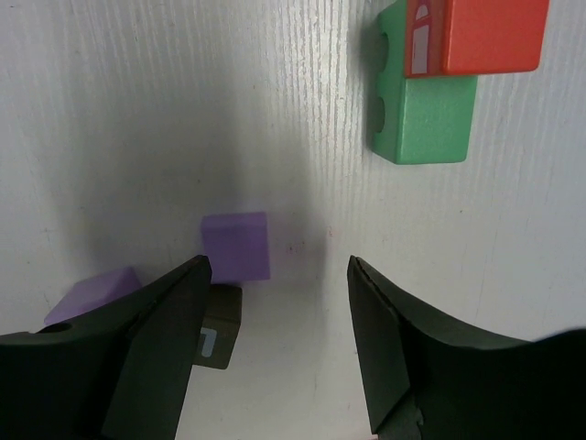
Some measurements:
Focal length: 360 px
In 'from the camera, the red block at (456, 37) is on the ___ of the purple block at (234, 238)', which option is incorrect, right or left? Left
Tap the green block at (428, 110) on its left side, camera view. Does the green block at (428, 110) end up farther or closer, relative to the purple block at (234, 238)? Farther
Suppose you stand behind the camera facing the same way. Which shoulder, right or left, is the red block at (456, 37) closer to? Right
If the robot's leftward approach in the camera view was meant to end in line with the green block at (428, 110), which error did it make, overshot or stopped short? Overshot
